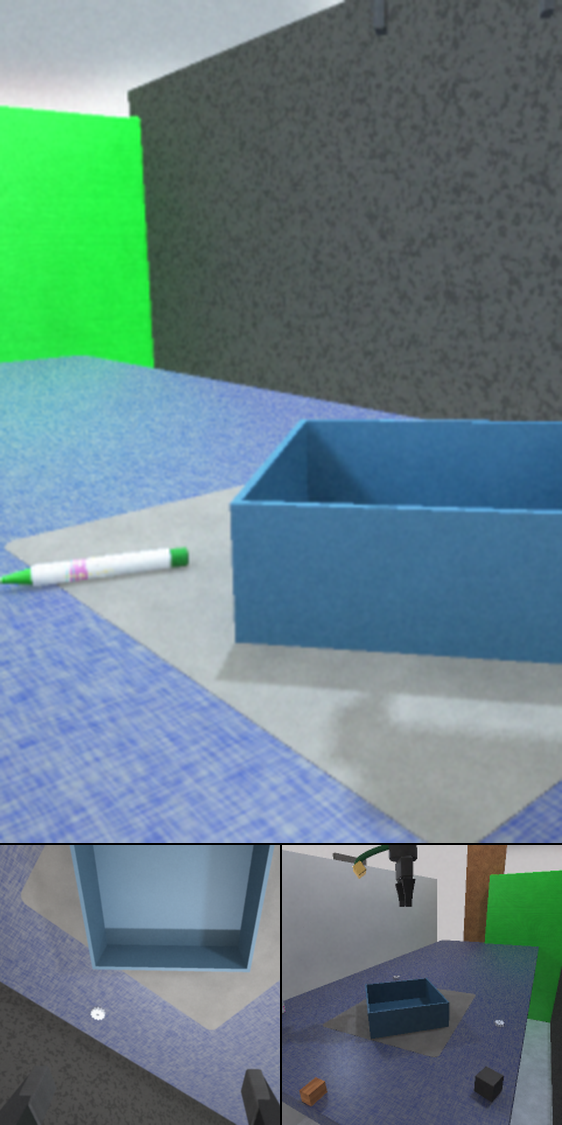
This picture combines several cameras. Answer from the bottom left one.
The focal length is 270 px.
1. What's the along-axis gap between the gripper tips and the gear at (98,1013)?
Still 12.2 inches.
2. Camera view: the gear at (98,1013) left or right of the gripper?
For the gear at (98,1013), it's left.
